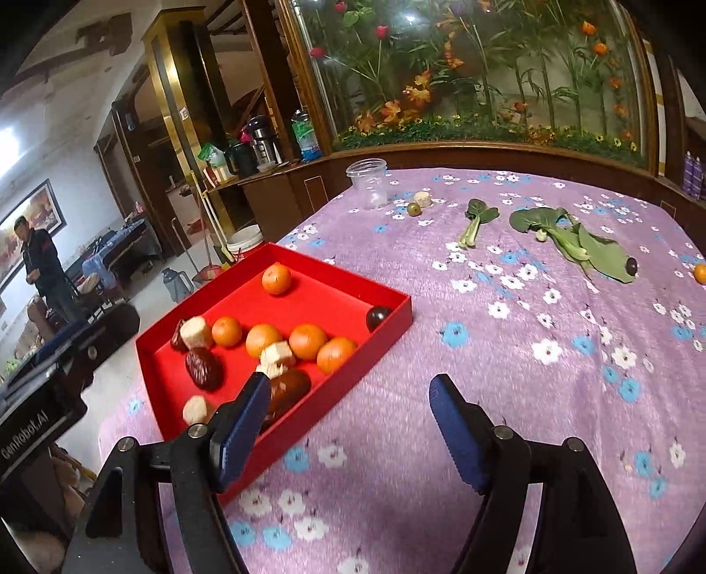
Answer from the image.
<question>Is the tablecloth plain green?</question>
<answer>No, it's purple with flowers.</answer>
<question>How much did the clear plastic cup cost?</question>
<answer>Can't tell from the photo.</answer>
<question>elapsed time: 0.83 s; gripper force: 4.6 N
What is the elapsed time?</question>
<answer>The elapsed time is 0.83 s.</answer>
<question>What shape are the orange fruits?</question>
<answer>Round.</answer>
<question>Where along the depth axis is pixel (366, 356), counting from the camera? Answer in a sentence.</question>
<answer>It's 20.6 centimeters away.</answer>
